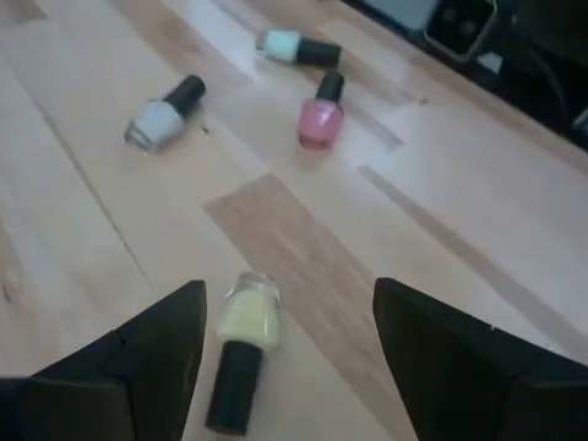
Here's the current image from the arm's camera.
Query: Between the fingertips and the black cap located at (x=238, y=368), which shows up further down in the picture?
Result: The black cap located at (x=238, y=368).
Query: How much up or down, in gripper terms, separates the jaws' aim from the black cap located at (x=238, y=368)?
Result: Down: 4.7 centimeters.
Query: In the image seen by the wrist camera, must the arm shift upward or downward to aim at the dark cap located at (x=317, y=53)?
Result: Up.
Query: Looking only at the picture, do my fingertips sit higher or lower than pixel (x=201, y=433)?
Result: Higher.
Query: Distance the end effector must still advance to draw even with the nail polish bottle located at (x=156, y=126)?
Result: 13.9 centimeters.
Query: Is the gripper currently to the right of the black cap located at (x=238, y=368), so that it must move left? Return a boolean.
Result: True
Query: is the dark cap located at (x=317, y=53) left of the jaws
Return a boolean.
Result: False
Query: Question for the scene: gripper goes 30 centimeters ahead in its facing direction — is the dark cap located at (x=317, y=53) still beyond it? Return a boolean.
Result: False
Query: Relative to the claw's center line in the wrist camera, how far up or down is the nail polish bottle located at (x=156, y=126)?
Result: Up: 3.0 centimeters.
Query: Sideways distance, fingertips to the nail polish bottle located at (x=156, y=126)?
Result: Left: 7.0 centimeters.
